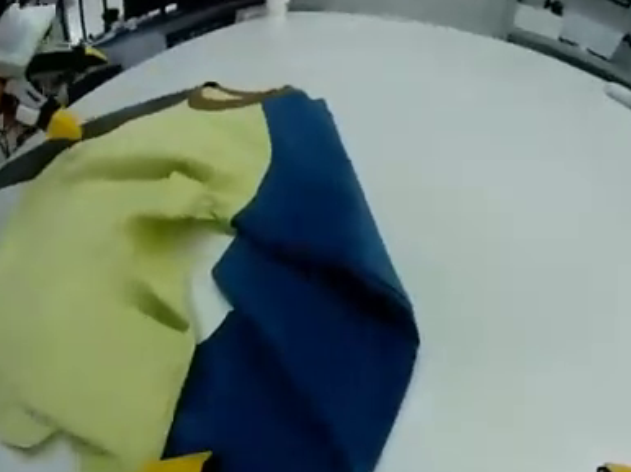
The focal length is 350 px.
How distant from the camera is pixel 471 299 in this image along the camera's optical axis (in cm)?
16.0

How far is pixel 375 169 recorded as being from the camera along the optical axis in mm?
247

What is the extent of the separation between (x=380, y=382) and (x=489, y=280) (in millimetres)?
87

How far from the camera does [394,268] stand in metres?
0.178

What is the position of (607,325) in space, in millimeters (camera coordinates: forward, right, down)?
(138, 161, 44)

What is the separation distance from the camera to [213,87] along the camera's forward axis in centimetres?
39.1

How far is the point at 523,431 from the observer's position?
0.352ft

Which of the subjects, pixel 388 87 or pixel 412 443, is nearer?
pixel 412 443

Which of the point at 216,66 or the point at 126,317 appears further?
the point at 216,66

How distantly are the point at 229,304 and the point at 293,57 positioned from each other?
0.450m

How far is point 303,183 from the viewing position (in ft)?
0.725

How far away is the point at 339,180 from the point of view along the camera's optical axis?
22.0 centimetres

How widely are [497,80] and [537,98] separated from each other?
0.217ft

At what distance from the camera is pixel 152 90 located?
47.0cm

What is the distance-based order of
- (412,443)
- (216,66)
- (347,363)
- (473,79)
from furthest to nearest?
(216,66) → (473,79) → (347,363) → (412,443)

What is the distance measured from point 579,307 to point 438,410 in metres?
0.107

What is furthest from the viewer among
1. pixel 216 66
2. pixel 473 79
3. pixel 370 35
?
pixel 370 35

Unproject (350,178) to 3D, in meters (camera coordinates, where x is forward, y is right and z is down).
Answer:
(0.222, 0.022, -0.037)

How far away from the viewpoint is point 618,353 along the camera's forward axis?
124 millimetres

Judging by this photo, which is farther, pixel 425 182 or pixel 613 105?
pixel 613 105

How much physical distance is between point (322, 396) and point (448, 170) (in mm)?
191

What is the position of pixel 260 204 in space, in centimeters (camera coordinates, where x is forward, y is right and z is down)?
(21.1, -3.4, -2.0)

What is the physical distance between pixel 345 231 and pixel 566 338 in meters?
0.130
